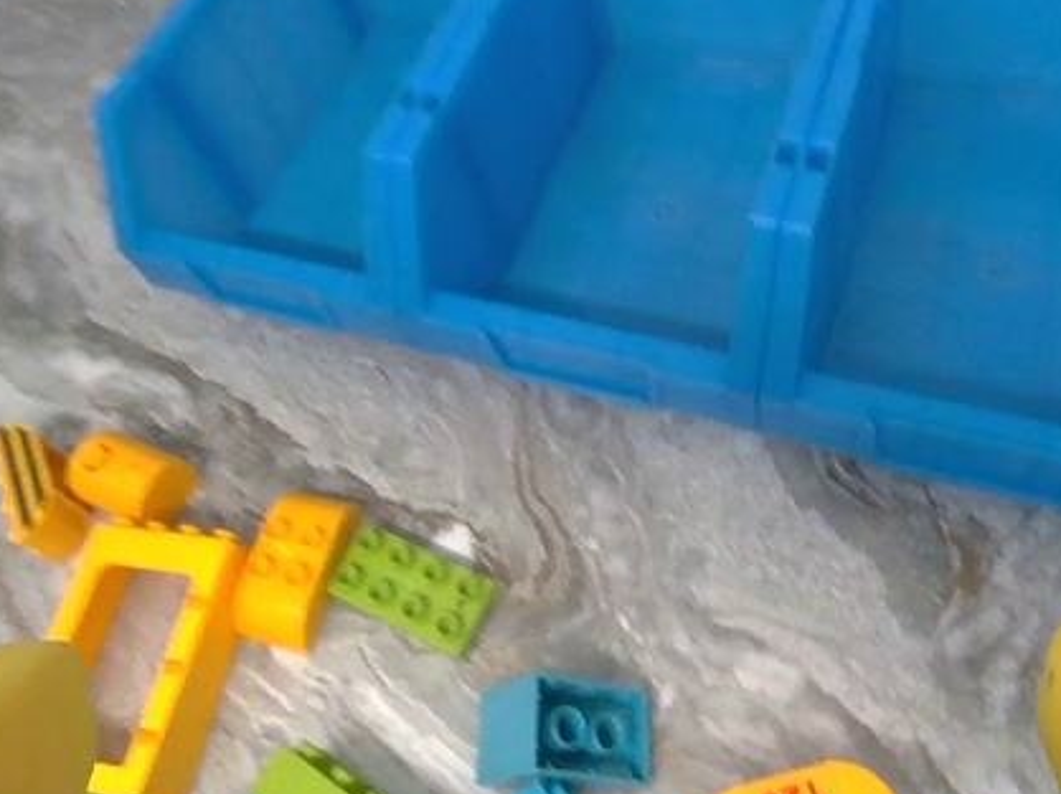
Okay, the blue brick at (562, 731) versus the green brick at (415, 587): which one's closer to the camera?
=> the blue brick
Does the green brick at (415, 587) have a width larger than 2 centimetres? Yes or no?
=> yes
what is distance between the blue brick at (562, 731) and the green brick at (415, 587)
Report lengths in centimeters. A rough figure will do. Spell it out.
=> nine centimetres
